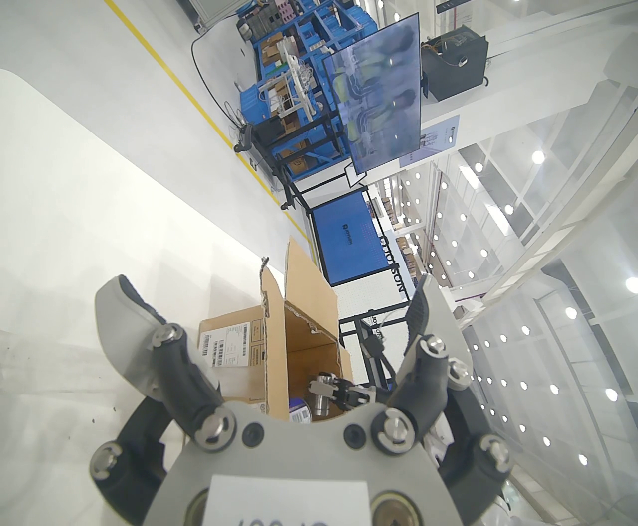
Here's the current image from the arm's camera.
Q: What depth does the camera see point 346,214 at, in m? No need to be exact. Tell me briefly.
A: The camera's distance to point 346,214 comes out to 3.9 meters.
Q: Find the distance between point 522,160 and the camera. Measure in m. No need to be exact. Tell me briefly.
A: Point 522,160 sits 3.8 meters from the camera.
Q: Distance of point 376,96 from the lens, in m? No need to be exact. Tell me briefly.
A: The distance from the camera to point 376,96 is 2.2 meters.
